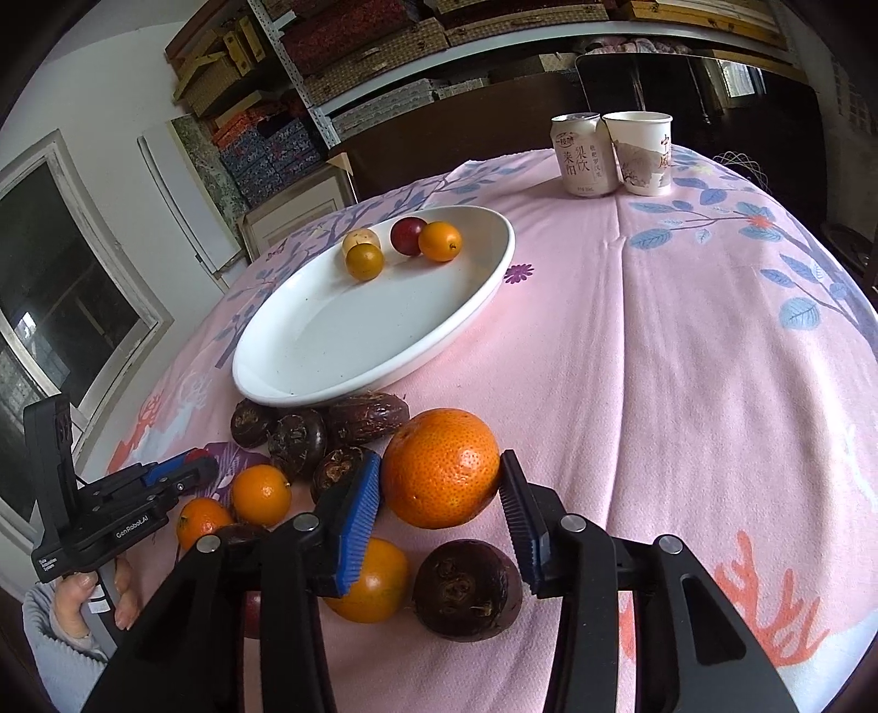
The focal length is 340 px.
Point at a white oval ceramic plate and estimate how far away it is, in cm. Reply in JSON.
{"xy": [307, 379], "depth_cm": 24.0}
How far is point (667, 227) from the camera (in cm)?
21.3
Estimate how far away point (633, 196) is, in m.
0.271
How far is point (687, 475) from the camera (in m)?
0.108
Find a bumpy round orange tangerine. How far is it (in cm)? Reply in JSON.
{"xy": [440, 467], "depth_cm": 10.4}
